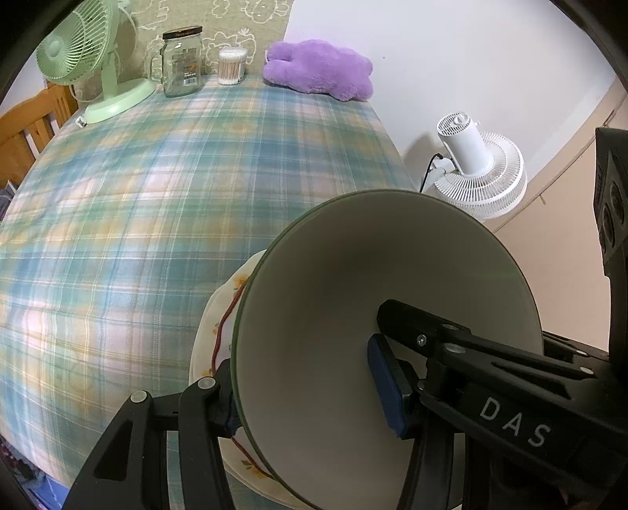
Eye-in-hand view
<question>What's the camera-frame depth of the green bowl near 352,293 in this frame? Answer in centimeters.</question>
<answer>11.2 centimeters.</answer>
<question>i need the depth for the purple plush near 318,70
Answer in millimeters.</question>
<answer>334 millimeters, roughly.</answer>
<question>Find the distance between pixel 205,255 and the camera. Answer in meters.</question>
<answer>Somewhere near 0.195 meters.</answer>
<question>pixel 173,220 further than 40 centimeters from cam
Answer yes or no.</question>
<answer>No.</answer>
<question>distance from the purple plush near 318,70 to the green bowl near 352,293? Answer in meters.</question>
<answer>approx 0.448 meters</answer>
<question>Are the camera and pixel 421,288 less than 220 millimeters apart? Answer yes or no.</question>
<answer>Yes.</answer>
